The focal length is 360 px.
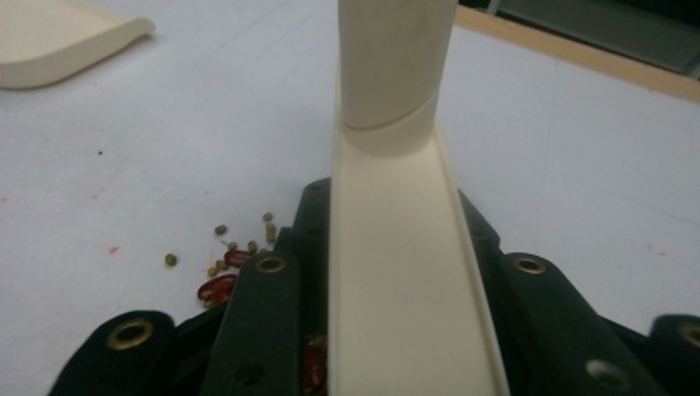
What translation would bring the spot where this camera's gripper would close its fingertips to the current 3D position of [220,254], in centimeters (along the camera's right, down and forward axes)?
(-6.7, 1.9, 4.9)

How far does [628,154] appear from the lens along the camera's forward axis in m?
0.246

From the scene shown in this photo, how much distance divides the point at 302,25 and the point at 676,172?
0.294m

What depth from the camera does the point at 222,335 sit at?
0.181ft

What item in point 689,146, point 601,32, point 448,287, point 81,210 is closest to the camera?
point 448,287

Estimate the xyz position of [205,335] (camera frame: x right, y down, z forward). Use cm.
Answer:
(-2.7, 2.6, 6.8)

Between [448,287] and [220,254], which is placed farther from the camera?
[220,254]

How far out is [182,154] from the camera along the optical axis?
0.194 m

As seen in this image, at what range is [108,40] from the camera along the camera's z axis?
22.9cm

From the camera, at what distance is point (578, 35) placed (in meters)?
1.426

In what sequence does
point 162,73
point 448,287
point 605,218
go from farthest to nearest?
point 162,73 → point 605,218 → point 448,287

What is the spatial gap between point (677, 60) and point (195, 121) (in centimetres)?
181.8

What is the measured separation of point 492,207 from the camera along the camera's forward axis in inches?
7.86

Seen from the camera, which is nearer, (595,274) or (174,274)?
(174,274)

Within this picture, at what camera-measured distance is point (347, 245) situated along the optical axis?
3.10 inches

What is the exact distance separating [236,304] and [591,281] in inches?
7.24

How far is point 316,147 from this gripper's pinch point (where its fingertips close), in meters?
0.108

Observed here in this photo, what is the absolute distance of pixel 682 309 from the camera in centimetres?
17.5

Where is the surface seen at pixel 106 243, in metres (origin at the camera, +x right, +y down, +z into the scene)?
(-0.107, 0.020, 0.157)

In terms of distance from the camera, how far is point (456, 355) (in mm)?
63

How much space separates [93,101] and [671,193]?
0.362 metres

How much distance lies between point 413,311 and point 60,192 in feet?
0.601

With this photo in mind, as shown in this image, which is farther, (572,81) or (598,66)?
(598,66)

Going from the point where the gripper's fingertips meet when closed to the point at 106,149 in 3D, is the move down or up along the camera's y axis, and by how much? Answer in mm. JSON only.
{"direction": "up", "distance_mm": 32}

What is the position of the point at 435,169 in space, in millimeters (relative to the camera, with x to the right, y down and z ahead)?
(22, -7, 92)

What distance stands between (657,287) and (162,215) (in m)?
0.248

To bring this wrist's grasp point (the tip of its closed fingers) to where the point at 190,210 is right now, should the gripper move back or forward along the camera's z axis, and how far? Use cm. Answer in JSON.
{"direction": "forward", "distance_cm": 6.1}
